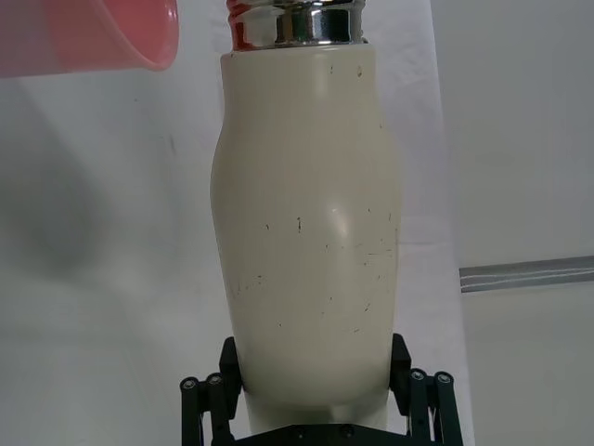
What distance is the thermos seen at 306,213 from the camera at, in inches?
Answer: 3.7 in
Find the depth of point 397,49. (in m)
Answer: 0.520 m
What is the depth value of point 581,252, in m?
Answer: 0.727 m
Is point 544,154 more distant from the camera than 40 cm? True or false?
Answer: True
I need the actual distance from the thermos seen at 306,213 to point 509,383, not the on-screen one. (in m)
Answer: 0.870 m
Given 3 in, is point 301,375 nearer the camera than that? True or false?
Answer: False
